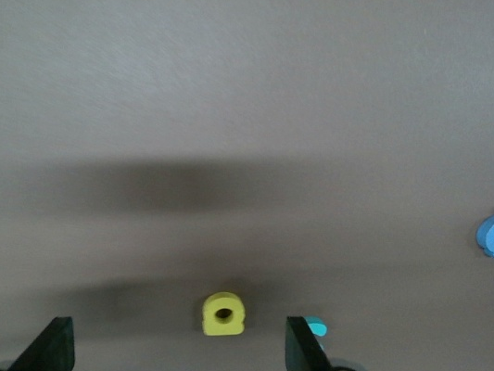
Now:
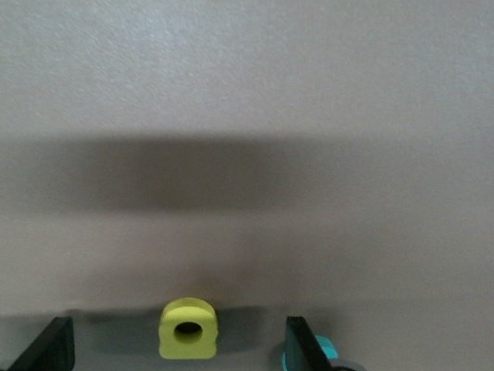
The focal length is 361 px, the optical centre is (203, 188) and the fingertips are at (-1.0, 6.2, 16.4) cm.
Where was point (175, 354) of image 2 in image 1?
[215, 332]
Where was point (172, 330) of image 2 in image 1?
[212, 315]
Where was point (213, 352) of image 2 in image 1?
[242, 329]
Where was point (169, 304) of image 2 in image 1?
[208, 297]
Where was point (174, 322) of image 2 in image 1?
[213, 309]
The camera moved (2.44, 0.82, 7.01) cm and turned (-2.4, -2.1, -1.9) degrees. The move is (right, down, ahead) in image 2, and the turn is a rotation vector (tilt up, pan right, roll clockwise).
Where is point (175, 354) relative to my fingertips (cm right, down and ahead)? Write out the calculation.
Match in image 1: (215, 332)
Lens distortion: small
Corrected for the turn = (215, 332) rotated by (2.4, 2.1, 1.9) degrees = (224, 315)
Disparity in x = 224 - 175 = 49 px
Pixels from centre = 224 - 203 = 21 px
Depth = (focal length * move right - pixels from centre * move ahead) / disparity = (361 * 2.44 - 21 * 7.01) / 49 = (880.84 - 147.21) / 49 = 733.63 / 49 = 15.0 cm
Right of the camera = (x - centre x) * depth / focal length = (175 - 203) * 15.0 / 361 = -1.2 cm
Down from the camera = (y - centre y) * depth / focal length = (354 - 188) * 15.0 / 361 = 6.9 cm
From the fingertips = (right, down, depth) - fingertips = (-1.2, 6.9, 15.0) - (-1.0, 6.2, 16.4) = (-0.2, 0.7, -1.4) cm
Between the fingers? yes
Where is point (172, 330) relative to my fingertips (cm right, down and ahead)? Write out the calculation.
Match in image 1: (212, 315)
Lens distortion: small
Corrected for the turn = (212, 315) rotated by (2.4, 2.1, 1.9) degrees = (221, 299)
Disparity in x = 221 - 172 = 49 px
Pixels from centre = 221 - 203 = 18 px
Depth = (focal length * move right - pixels from centre * move ahead) / disparity = (361 * 2.44 - 18 * 7.01) / 49 = (880.84 - 126.18) / 49 = 754.66 / 49 = 15.4 cm
Right of the camera = (x - centre x) * depth / focal length = (172 - 203) * 15.4 / 361 = -1.3 cm
Down from the camera = (y - centre y) * depth / focal length = (330 - 188) * 15.4 / 361 = 6.1 cm
From the fingertips = (right, down, depth) - fingertips = (-1.3, 6.1, 15.4) - (-1.0, 6.2, 16.4) = (-0.3, -0.1, -1.0) cm
Between the fingers? yes
